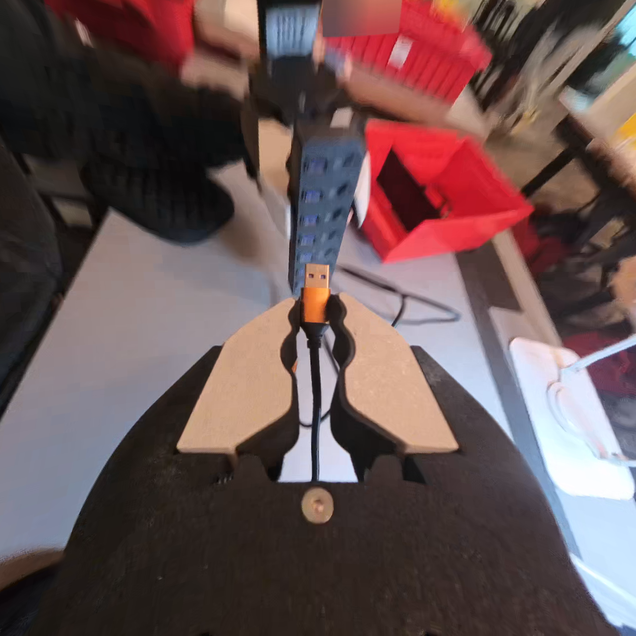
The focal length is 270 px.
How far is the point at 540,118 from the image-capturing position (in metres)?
3.93

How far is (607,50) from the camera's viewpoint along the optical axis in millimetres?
3702

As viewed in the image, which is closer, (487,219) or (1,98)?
(1,98)

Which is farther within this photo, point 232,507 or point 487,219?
point 487,219

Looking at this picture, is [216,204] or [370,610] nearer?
[370,610]

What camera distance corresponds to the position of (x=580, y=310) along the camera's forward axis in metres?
1.67

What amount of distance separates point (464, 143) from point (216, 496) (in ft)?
2.31

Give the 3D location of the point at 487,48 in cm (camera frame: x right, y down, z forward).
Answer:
(171.0, -272.3, 269.3)

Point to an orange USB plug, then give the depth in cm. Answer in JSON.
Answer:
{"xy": [315, 296], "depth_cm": 13.0}

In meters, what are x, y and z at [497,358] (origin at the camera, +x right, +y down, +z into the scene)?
(0.293, 0.066, 0.435)

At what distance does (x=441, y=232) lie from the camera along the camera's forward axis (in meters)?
0.41

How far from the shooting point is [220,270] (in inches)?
13.79

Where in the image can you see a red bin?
(447, 213)

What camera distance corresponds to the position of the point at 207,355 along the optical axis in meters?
0.09

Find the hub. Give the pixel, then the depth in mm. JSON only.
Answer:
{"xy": [323, 206], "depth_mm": 206}

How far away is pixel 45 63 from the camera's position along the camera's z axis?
26.4cm

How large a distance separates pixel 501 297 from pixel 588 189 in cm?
415.3

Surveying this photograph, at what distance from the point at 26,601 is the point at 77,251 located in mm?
316

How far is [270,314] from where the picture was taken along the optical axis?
0.11 meters

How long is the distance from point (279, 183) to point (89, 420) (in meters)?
0.27
